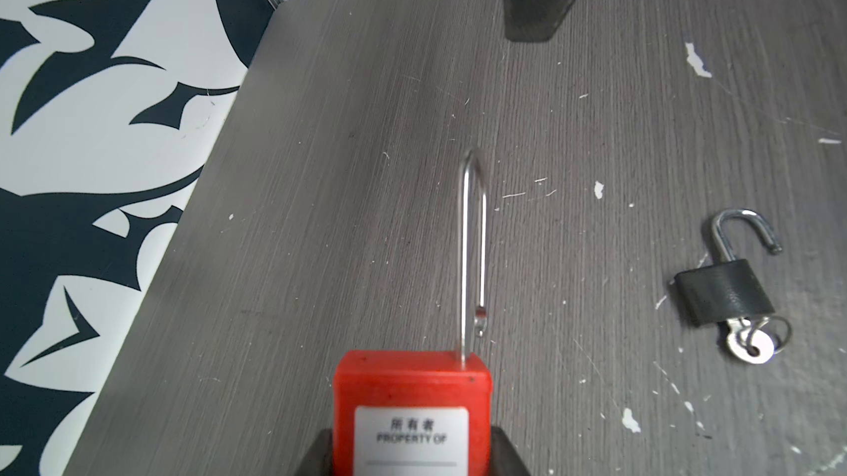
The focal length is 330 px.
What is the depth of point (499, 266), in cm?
24.3
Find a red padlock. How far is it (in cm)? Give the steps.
Pixel: (411, 383)
Edge pixels: (340, 361), (483, 363)
Size in pixels = √((483 − 340)² + (363 − 361)²) = 143 px
Actual size ≈ 3.6 cm
Distance from the camera = focal length × actual size / size in pixels = 330 × 3.6 / 143 = 8.3 cm
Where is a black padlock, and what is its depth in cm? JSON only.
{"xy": [723, 291], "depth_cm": 17.4}
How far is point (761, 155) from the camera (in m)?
0.201
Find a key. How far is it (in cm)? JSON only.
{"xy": [753, 343], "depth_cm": 16.9}
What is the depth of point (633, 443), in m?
0.177
